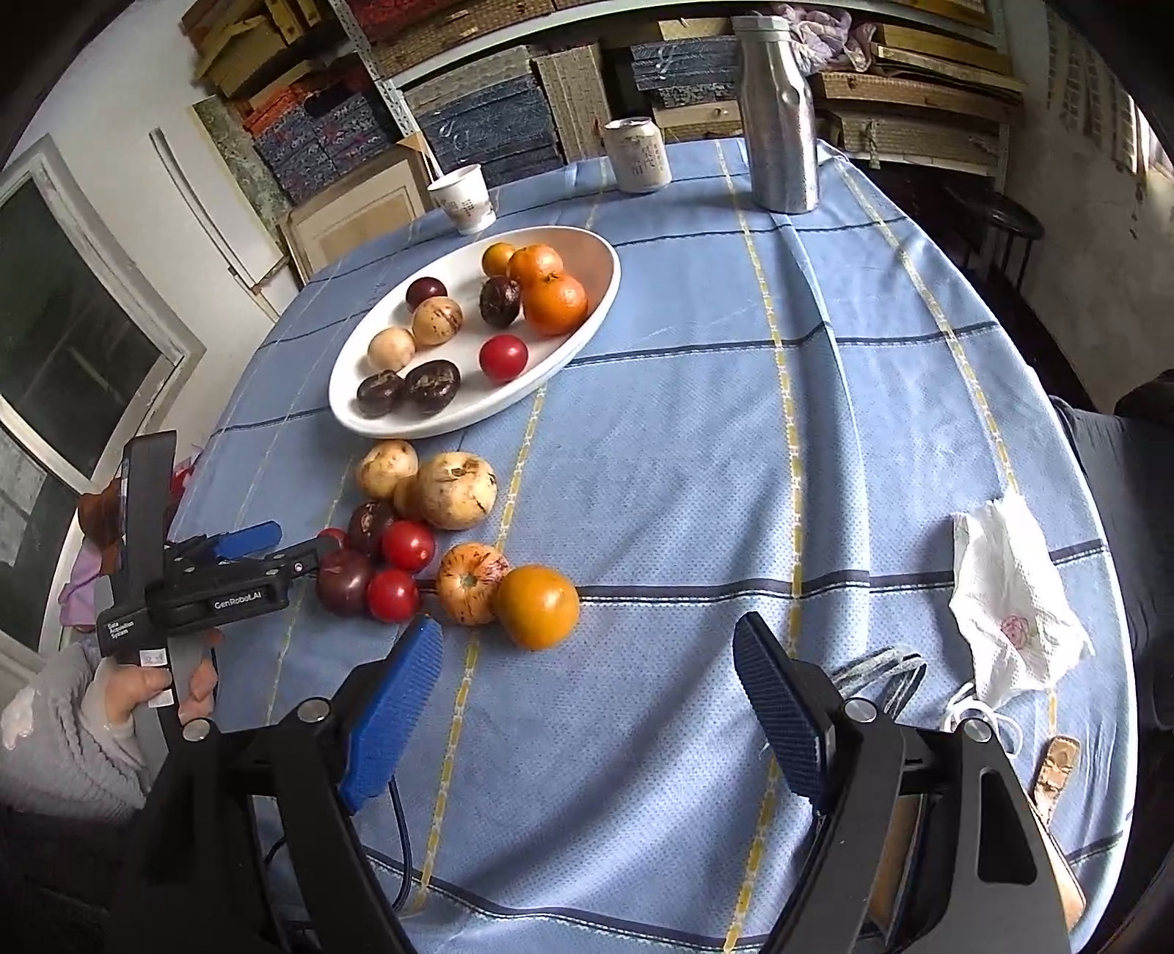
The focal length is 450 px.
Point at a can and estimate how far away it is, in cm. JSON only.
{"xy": [633, 144], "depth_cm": 37.6}
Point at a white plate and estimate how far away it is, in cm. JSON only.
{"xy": [588, 256], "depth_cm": 33.0}
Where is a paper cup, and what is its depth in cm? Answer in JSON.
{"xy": [462, 194], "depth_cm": 44.9}
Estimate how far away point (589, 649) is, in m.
0.20
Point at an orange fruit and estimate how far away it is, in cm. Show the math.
Pixel: (536, 604)
Edge pixels: (510, 571), (564, 638)
Apparent size = sqrt((564 - 510)^2 + (638 - 571)^2) = 86 px
Actual size: about 3.8 cm
Distance from the camera = focal length * actual size / apparent size = 450 * 3.8 / 86 = 19.9 cm
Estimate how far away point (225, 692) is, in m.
0.25
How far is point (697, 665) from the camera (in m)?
0.18
